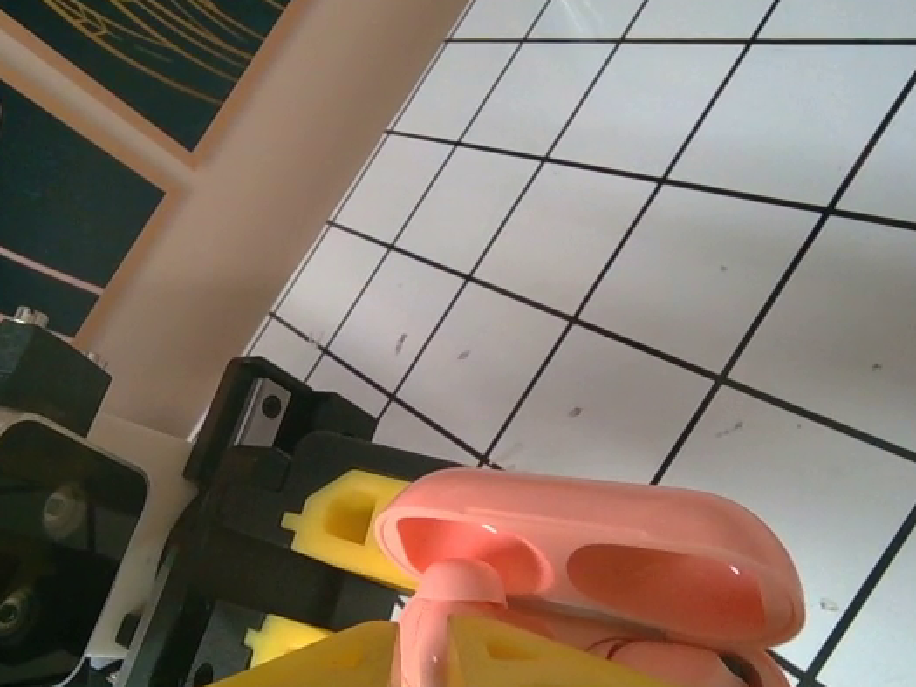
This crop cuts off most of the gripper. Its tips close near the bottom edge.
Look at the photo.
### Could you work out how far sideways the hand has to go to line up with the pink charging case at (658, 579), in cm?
3.3 centimeters right, more or less.

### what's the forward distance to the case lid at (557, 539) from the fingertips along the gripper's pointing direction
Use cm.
Still 0.8 centimeters.

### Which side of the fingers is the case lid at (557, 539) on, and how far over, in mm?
Best guess: 18 millimeters right.

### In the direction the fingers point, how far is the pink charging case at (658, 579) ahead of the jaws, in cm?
0.8 centimeters ahead.

